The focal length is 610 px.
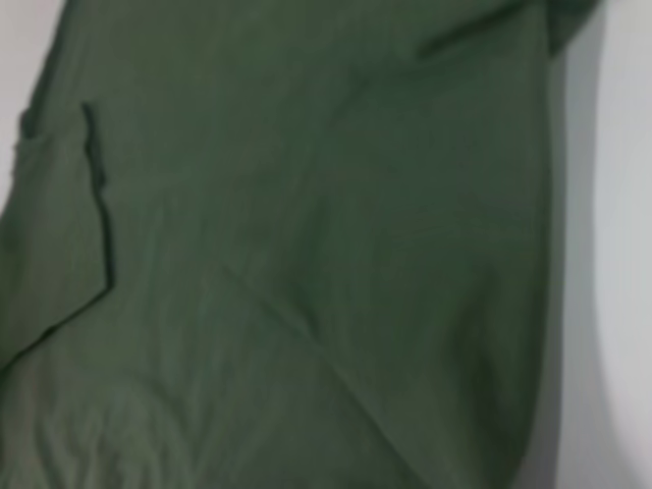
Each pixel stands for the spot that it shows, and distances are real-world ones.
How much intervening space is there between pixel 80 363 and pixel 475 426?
0.884 ft

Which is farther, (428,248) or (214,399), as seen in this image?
(214,399)

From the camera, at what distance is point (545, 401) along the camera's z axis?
20.6 centimetres

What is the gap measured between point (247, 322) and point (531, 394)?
5.62 inches

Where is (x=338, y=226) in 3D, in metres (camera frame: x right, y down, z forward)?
(0.003, -0.009, 0.283)

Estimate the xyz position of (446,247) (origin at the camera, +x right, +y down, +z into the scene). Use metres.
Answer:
(0.045, 0.000, 0.244)

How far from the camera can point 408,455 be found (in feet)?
0.75

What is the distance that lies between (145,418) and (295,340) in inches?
4.32

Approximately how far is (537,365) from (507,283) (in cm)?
3.0

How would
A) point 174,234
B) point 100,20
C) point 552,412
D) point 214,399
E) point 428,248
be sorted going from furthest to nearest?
point 100,20, point 174,234, point 214,399, point 428,248, point 552,412

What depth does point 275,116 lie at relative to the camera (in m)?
0.34

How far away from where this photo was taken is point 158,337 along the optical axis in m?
0.35

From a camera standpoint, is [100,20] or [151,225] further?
[100,20]

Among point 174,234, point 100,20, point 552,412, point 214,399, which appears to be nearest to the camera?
point 552,412

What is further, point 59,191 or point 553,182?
point 59,191

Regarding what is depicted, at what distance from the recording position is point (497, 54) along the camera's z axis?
25.2cm

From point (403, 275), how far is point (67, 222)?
0.995 feet

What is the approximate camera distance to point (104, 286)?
1.305ft

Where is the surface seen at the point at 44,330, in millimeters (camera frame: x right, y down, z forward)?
(-197, 57, 428)

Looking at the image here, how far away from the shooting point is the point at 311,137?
0.31 meters

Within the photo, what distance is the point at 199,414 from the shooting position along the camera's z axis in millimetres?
305

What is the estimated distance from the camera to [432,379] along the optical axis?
0.759ft

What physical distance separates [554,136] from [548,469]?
0.388 ft
